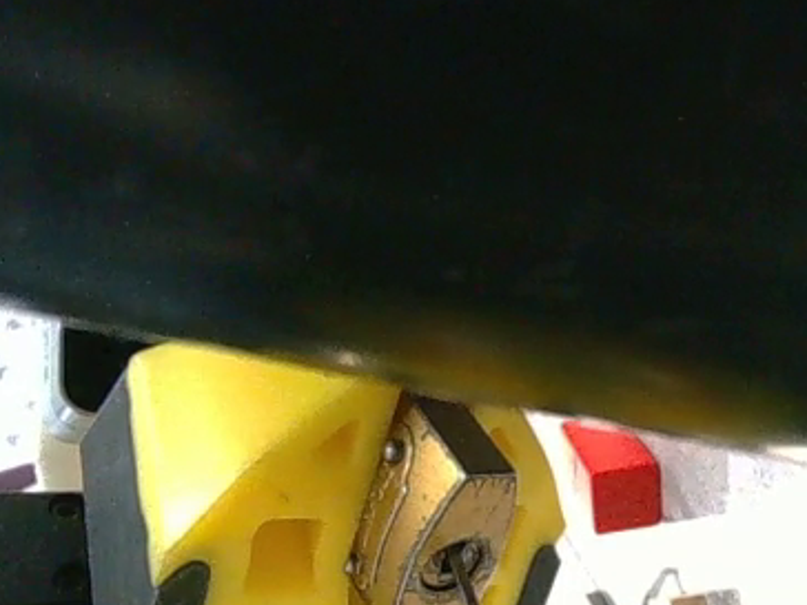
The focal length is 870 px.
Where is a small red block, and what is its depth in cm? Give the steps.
Location: (621, 470)
Edge pixels: (582, 482), (656, 458)
Span in the image = sqrt((656 - 582)**2 + (482 - 458)**2) = 78 px
Physical span ~ 3.3 cm
Distance = focal length * physical span / span in the image = 870 * 3.3 / 78 = 36.8 cm
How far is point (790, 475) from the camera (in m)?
0.236
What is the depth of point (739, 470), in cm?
27.2
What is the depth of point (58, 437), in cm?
17.3
